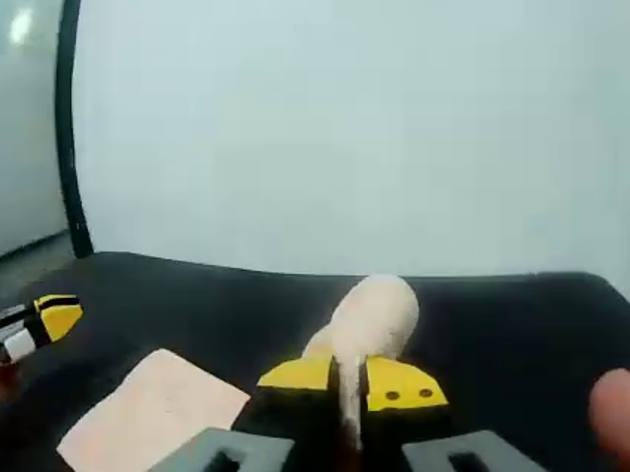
Pixel (447, 224) has a depth from the camera of 452 mm.
In this image, the depth of the towel seen at (155, 413) is roughly 247 mm.
From the viewpoint of this photo, pixel (443, 94) is 391 mm away.
The image puts pixel (584, 91) at a depth of 298 mm.
Of pixel (243, 222) and pixel (469, 317), nearest the camera position is pixel (469, 317).
